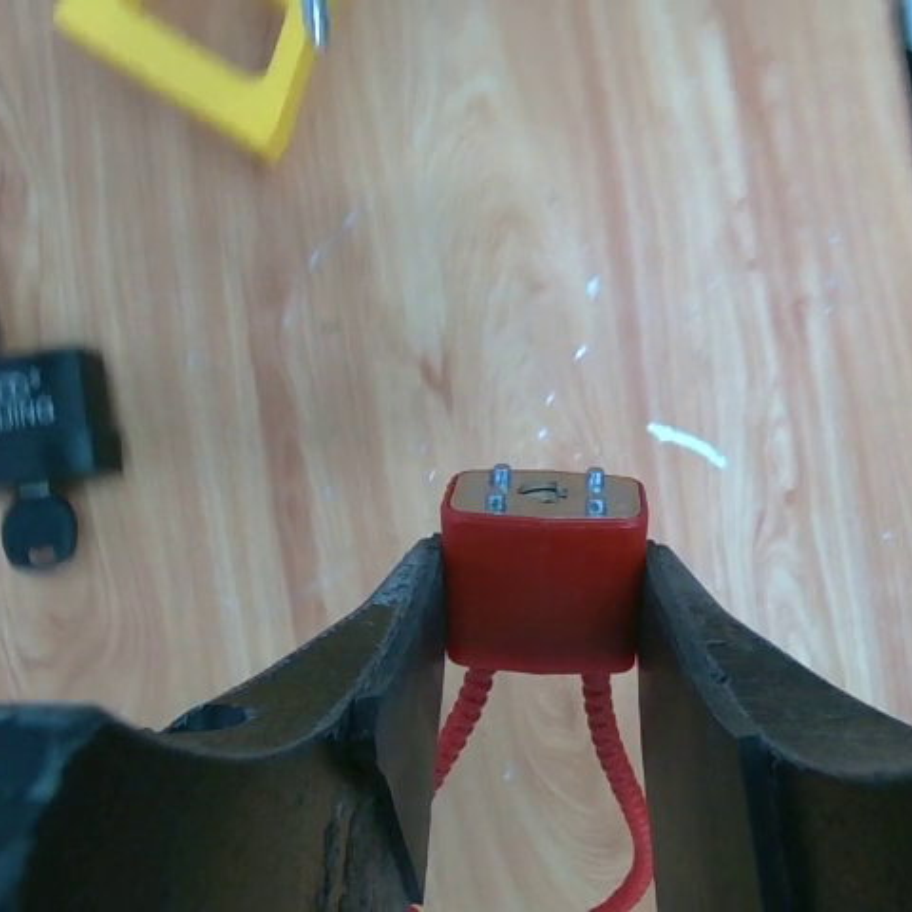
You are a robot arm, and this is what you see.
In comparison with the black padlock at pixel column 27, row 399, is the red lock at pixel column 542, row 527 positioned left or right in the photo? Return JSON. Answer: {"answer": "right"}
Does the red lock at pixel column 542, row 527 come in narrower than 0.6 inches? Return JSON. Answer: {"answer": false}
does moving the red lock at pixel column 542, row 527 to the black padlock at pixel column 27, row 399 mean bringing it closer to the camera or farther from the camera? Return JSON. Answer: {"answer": "farther"}
